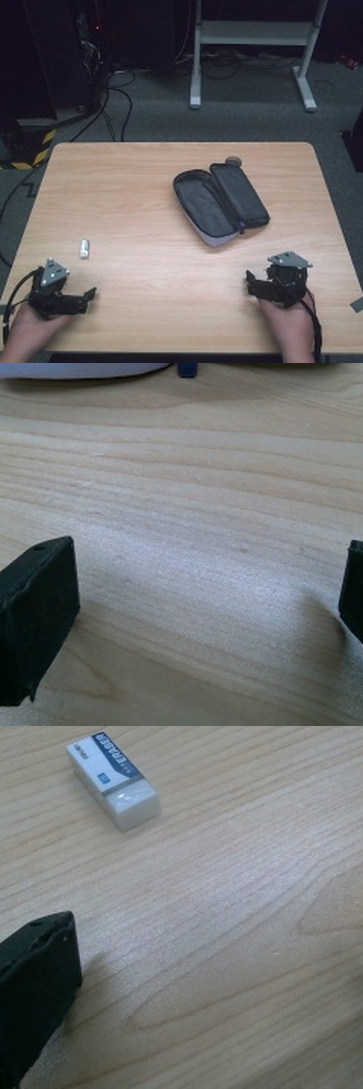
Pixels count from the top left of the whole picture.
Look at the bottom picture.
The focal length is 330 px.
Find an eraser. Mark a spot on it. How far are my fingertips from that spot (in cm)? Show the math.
Where the fingertips would meet: pixel (223, 929), depth ≈ 11.4 cm
Eraser: pixel (112, 770), depth ≈ 12.3 cm
Ahead = object depth - fingertip depth = 12.3 - 11.4 = 0.9 cm
Right of the fingertips ≈ -4.1 cm
Down from the fingertips ≈ -5.9 cm
Distance = √(ahead² + right² + down²) = √(0.9² + (-4.1)² + (-5.9)²) = 7.2 cm
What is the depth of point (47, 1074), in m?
0.088
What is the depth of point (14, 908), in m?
0.110
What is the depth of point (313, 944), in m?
0.105
